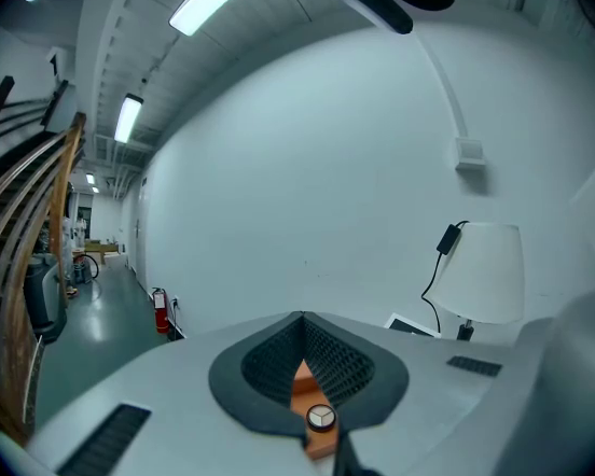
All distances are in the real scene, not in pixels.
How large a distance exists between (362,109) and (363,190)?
1.058 ft

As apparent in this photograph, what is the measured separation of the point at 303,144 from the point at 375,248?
18.89 inches

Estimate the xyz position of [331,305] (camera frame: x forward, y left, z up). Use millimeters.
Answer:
(526, -114, -231)

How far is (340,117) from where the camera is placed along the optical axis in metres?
0.521

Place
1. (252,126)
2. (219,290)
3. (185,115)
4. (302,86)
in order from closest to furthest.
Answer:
1. (302,86)
2. (252,126)
3. (219,290)
4. (185,115)

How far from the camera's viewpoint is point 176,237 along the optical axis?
1.181 m

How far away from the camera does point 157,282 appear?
1503mm

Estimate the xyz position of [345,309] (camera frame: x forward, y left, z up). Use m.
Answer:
(0.501, -0.156, -0.238)

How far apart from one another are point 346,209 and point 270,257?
360 millimetres

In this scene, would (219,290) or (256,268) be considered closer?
(256,268)

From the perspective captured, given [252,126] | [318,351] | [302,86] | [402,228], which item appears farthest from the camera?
[252,126]

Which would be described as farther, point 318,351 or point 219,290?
point 219,290

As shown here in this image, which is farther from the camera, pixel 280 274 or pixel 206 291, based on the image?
pixel 206 291

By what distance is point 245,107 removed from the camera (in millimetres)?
807

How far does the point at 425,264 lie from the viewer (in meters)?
0.387

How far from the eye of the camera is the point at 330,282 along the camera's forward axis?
1.749 ft

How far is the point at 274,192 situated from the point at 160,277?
1.699 meters

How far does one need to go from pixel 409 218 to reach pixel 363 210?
13.9cm

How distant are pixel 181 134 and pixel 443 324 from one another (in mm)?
2330

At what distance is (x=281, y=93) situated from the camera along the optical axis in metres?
0.668

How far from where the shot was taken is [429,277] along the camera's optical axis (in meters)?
0.377

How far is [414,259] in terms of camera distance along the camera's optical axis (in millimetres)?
405

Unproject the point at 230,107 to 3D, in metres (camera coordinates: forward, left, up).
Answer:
(0.895, 0.472, 0.897)
